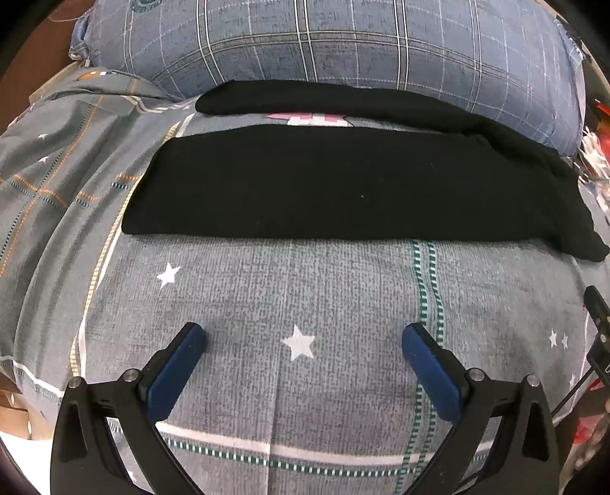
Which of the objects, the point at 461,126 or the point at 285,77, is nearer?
the point at 461,126

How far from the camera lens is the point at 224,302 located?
4.67 inches

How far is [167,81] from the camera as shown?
11.28 inches

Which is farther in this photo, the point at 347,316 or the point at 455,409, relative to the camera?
the point at 347,316

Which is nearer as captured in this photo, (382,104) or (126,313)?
(126,313)

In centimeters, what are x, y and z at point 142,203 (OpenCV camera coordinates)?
(-12.1, -3.4, 14.2)

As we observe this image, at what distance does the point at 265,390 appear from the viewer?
0.324 feet

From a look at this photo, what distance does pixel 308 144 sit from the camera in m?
0.166

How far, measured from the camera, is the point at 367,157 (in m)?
0.158

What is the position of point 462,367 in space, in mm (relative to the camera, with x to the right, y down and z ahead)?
(59, 44, 64)

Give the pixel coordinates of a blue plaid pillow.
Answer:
(343,49)

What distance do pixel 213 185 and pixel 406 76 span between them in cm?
37.6

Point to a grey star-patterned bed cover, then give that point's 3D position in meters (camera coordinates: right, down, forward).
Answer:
(267, 289), at (-0.020, 0.022, 0.122)

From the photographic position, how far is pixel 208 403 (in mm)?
94

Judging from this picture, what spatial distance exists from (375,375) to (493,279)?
10.4 centimetres

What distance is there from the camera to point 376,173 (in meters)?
0.151

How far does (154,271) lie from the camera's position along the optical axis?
0.129m

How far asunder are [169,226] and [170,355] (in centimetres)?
9.1

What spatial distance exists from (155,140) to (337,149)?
19.2 cm
